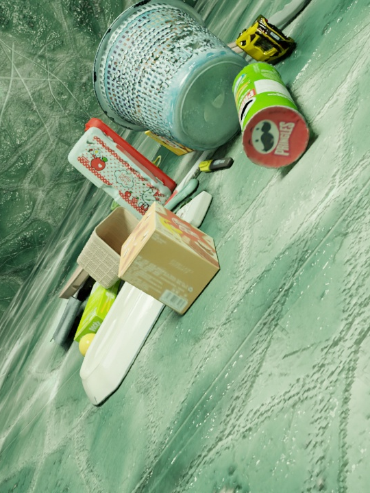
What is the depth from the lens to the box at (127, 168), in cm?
116.1
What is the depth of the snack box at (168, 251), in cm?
77.2
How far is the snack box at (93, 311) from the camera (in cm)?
115.6
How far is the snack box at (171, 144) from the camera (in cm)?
122.8
